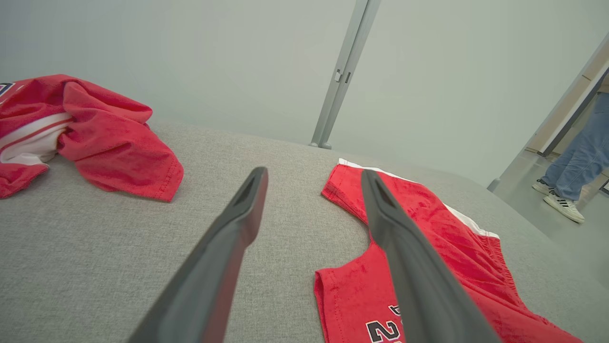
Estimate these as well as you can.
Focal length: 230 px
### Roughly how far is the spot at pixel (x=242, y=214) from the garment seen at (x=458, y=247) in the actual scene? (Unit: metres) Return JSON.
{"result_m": 0.341}

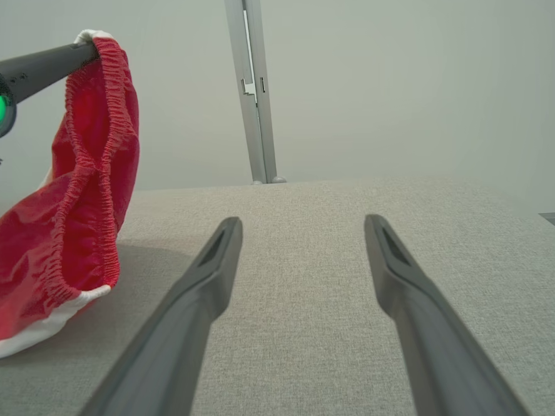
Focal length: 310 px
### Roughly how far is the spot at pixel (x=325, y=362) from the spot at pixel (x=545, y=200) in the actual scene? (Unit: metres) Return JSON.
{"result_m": 0.907}

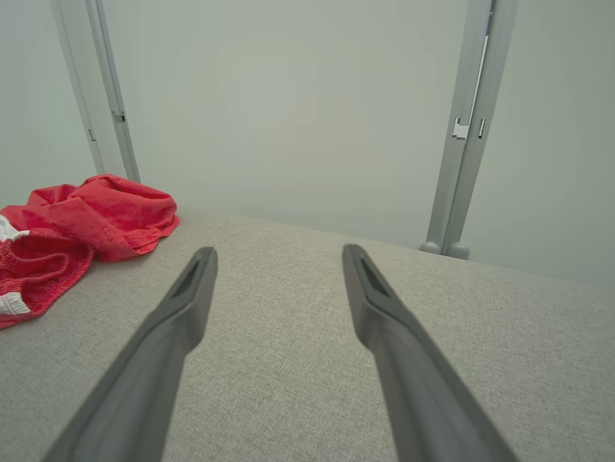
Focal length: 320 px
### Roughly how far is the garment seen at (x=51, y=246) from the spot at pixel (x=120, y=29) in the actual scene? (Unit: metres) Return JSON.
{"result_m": 0.733}

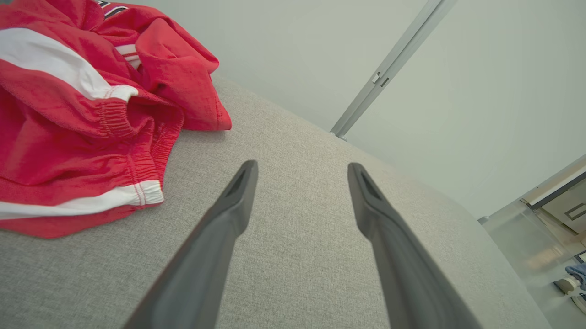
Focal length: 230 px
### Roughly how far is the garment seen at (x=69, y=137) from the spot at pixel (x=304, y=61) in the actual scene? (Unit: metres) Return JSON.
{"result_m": 0.611}

